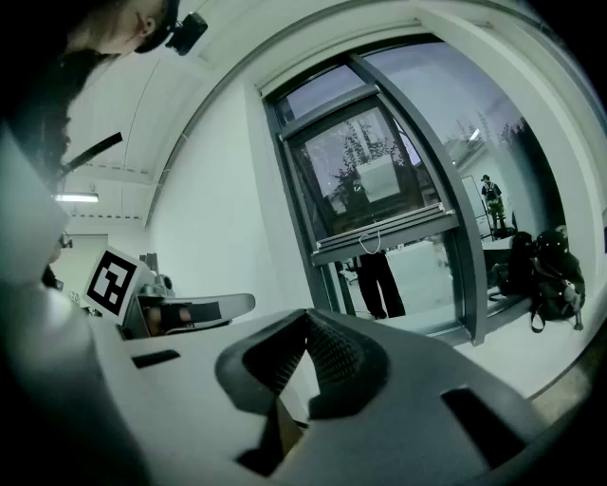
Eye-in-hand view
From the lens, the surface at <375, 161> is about 64.0 centimetres away.
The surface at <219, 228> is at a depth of 72.1 centimetres.
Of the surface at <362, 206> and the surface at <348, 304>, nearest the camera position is the surface at <362, 206>.
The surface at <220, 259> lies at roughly 71.9 centimetres from the camera.
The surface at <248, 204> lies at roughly 61.0 centimetres from the camera.
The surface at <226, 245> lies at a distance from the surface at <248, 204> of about 26.0 centimetres.
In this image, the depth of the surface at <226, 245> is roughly 69.1 centimetres.
